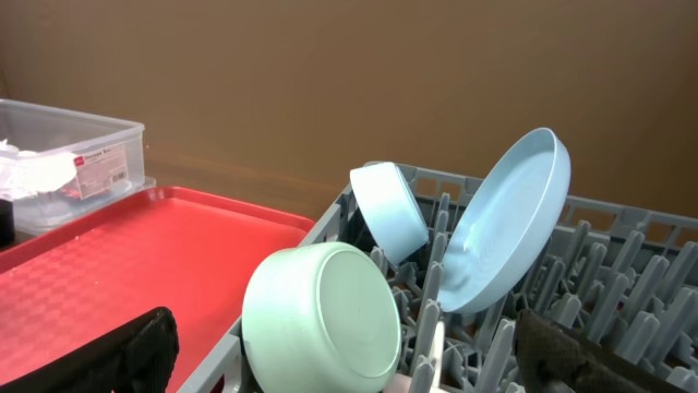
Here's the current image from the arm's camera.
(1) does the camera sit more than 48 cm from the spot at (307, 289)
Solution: no
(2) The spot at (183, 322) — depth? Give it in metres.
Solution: 0.331 m
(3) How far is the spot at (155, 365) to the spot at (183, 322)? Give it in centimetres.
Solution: 28.0 cm
